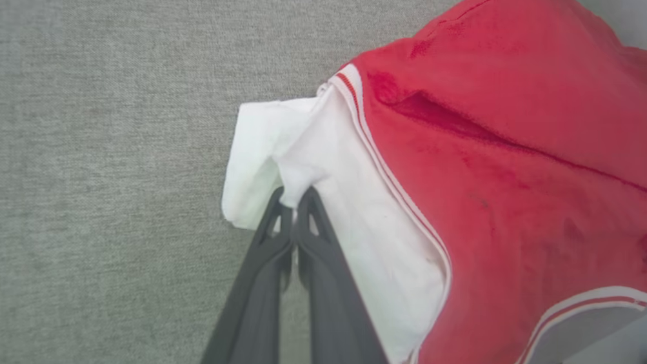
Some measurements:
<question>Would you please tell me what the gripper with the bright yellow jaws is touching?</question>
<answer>The gripper's jaws are actually dark grey, not yellow, and they are at a piece of white fabric.</answer>
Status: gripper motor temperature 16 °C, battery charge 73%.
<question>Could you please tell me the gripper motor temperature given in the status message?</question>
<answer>16 °C</answer>
<question>At what distance from the camera does the point @ x=509, y=162 appear, in cm?</question>
<answer>21.0 centimeters</answer>
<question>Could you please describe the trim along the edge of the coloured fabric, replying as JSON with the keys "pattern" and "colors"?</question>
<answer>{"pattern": "striped", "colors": ["red", "white"]}</answer>
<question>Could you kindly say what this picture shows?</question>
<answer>A dark two-jawed gripper is at the white part of a red and white piece of fabric that lies on a grey, textured surface.</answer>
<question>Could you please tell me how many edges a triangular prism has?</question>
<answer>Nine edges</answer>
